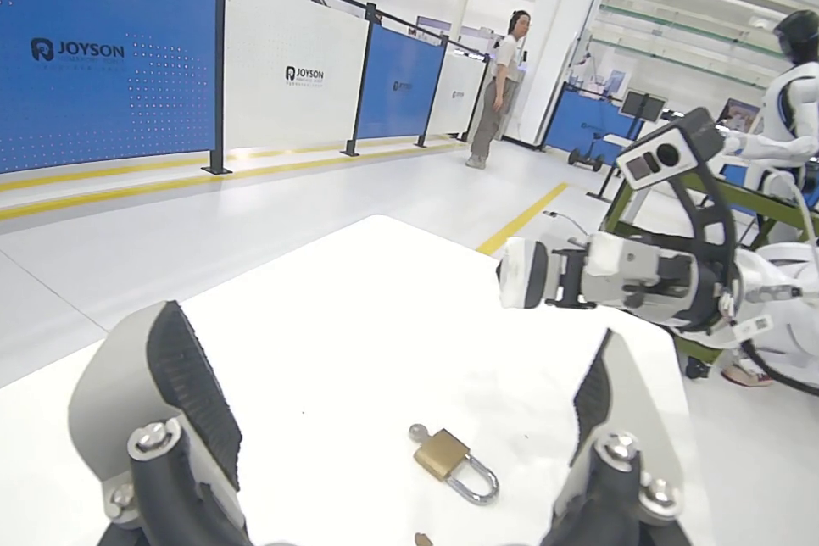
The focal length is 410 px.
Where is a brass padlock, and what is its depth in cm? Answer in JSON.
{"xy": [439, 454], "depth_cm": 35.6}
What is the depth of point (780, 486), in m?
1.378
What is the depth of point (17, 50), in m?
1.465
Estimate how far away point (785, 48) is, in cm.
180.3
